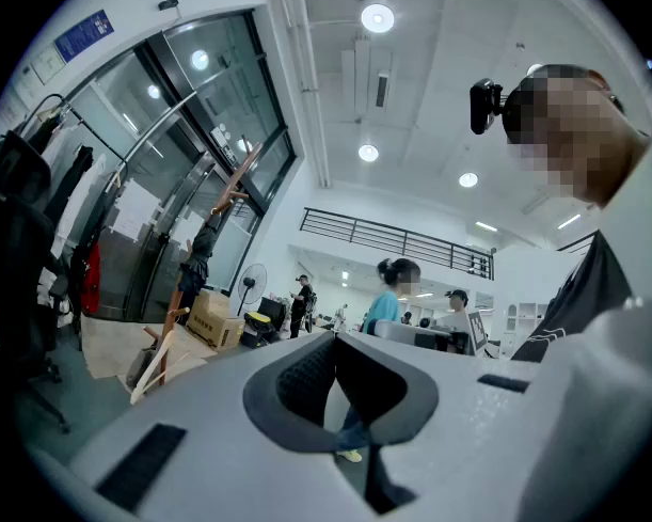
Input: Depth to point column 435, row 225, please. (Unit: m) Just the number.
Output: 4.15
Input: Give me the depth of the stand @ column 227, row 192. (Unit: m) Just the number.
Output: 0.55
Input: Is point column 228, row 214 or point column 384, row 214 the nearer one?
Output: point column 228, row 214
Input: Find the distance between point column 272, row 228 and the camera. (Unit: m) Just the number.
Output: 3.33
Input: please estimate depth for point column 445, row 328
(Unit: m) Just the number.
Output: 0.18
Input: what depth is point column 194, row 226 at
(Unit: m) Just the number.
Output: 1.89
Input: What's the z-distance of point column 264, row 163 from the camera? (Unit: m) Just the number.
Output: 2.99
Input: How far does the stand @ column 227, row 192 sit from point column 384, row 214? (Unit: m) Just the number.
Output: 4.53
